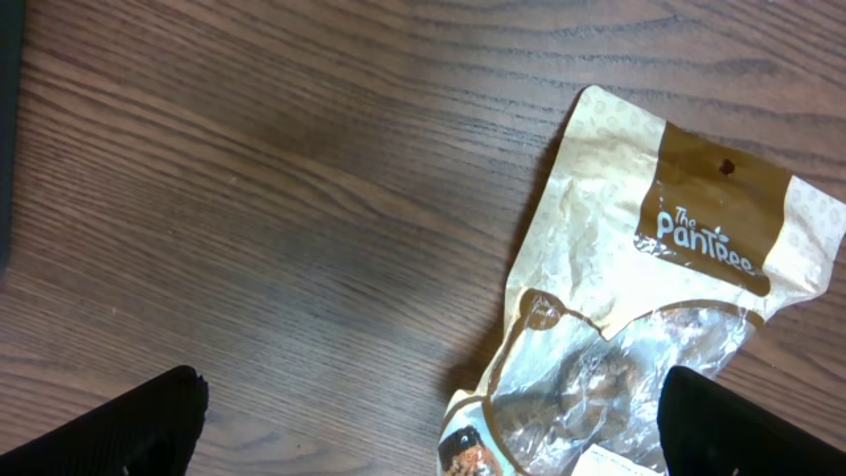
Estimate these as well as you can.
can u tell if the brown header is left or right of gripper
right
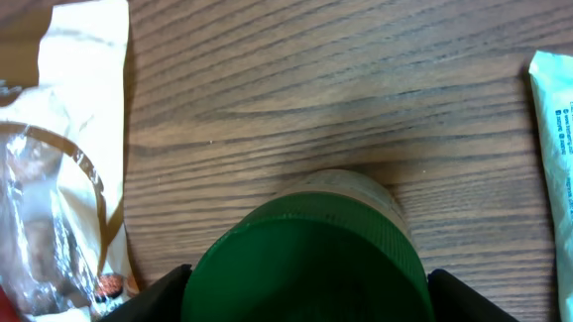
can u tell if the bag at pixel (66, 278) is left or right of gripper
left
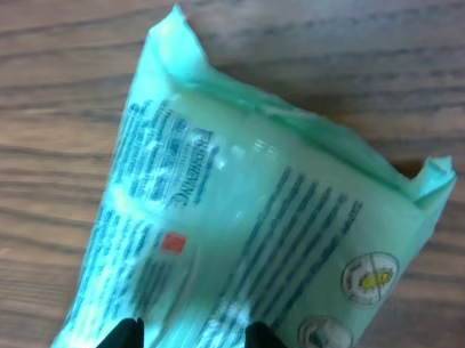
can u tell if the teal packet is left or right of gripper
right
